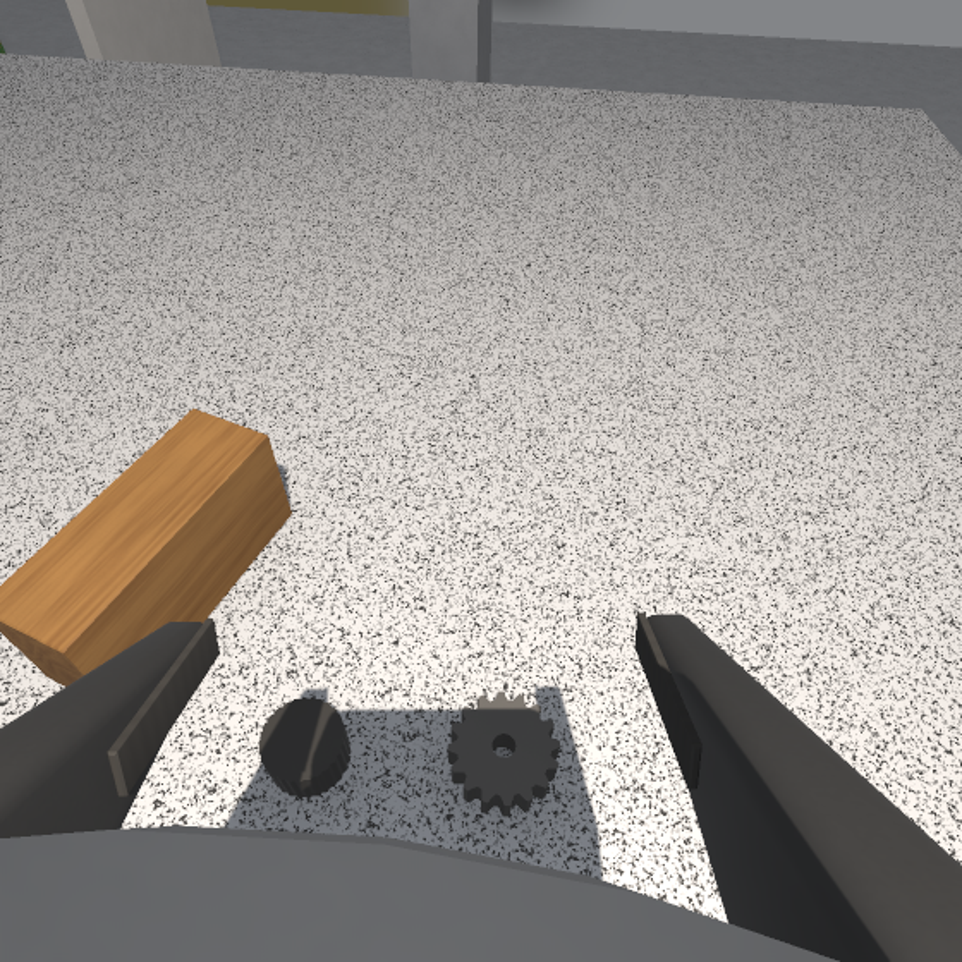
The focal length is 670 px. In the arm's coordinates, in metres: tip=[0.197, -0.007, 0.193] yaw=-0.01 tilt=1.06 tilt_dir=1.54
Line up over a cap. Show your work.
Cap: pixel (304, 748)
Where the gripper would land if lowered straight down: (447, 885)
Error right in the image ≈ -0.054 m
Error up in the image ≈ 0.041 m
Image right, in the arm's axes = (cos(yaw), sin(yaw)) = (cos(-0.01), sin(-0.01)) = (1.000, -0.010)
Image up, in the arm's axes = (-sin(yaw), cos(yaw)) = (0.010, 1.000)
Move = error right · image right + error up · image up = -0.054 · (1.000, -0.010) + 0.041 · (0.010, 1.000) = (-0.054, 0.042) m
New position = tip + move = (0.197, -0.007) + (-0.054, 0.042) = (0.143, 0.035) m
Length of the move = √((-0.054)² + 0.042²) = 0.068 m
Lined up before moving (within 0.02 m)? 0.068 ≥ 0.02, so no
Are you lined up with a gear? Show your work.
Gear: pixel (495, 772)
Where the gripper would land if lowered straight down: (447, 885)
Error right in the image ≈ 0.017 m
Error up in the image ≈ 0.035 m
Image right, in the arm's axes = (cos(yaw), sin(yaw)) = (cos(-0.01), sin(-0.01)) = (1.000, -0.010)
Image up, in the arm's axes = (-sin(yaw), cos(yaw)) = (0.010, 1.000)
Move = error right · image right + error up · image up = 0.017 · (1.000, -0.010) + 0.035 · (0.010, 1.000) = (0.017, 0.035) m
New position = tip + move = (0.197, -0.007) + (0.017, 0.035) = (0.214, 0.028) m
Length of the move = √(0.017² + 0.035²) = 0.039 m
Lined up (within 0.02 m)? 0.039 ≥ 0.02, so no
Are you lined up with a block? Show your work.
Block: pixel (148, 548)
Where the gripper would land if lowered straight down: (447, 885)
Error right in the image ≈ -0.119 m
Error up in the image ≈ 0.104 m
Image right, in the arm's axes = (cos(yaw), sin(yaw)) = (cos(-0.01), sin(-0.01)) = (1.000, -0.010)
Image up, in the arm's axes = (-sin(yaw), cos(yaw)) = (0.010, 1.000)
Move = error right · image right + error up · image up = -0.119 · (1.000, -0.010) + 0.104 · (0.010, 1.000) = (-0.118, 0.105) m
New position = tip + move = (0.197, -0.007) + (-0.118, 0.105) = (0.079, 0.098) m
Length of the move = √((-0.118)² + 0.105²) = 0.158 m
Lined up (within 0.02 m)? 0.158 ≥ 0.02, so no
